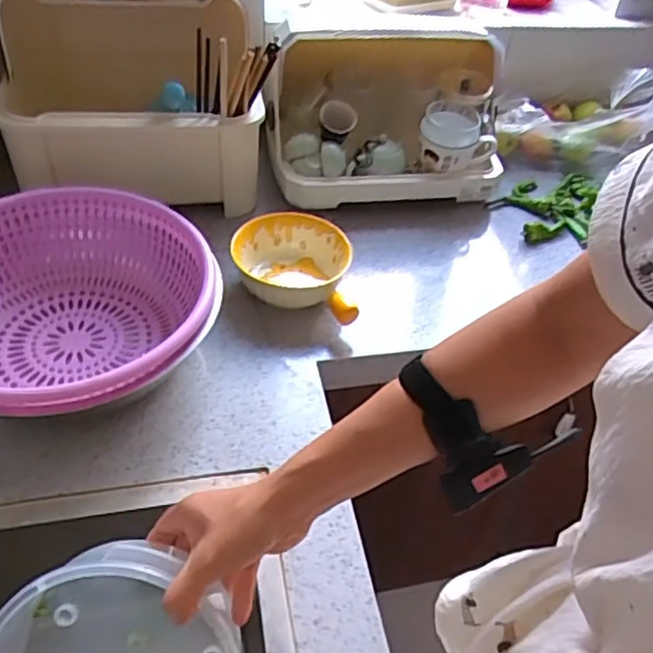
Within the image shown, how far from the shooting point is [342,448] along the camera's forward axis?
46.4 centimetres

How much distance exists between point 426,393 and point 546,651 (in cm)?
17.1

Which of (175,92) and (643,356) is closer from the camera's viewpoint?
(643,356)

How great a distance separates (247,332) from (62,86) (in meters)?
0.533

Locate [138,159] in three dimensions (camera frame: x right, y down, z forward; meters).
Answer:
(-0.245, -0.219, 0.863)

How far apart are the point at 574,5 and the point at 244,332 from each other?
0.956 m

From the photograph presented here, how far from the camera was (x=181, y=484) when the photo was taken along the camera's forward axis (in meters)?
0.643

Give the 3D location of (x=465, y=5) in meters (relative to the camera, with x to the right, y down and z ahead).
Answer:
(0.252, -0.583, 1.167)

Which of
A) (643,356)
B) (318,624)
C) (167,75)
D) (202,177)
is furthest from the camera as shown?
(167,75)

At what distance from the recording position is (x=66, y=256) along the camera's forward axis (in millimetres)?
809

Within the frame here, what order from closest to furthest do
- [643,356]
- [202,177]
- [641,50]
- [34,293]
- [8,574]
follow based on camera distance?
[643,356]
[8,574]
[34,293]
[202,177]
[641,50]

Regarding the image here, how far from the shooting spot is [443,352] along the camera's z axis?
471 millimetres

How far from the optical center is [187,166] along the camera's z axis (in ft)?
2.920

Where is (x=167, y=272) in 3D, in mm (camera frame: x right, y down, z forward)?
(-189, -65, 794)

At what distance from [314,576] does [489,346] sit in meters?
0.278

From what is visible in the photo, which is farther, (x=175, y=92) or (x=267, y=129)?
(x=267, y=129)

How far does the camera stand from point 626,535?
0.291 meters

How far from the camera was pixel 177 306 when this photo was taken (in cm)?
77.4

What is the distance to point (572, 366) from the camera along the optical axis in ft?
1.392

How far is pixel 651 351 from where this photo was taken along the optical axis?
0.296 meters

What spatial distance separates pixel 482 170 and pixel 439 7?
0.348 metres

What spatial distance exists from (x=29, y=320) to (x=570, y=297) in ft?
1.995
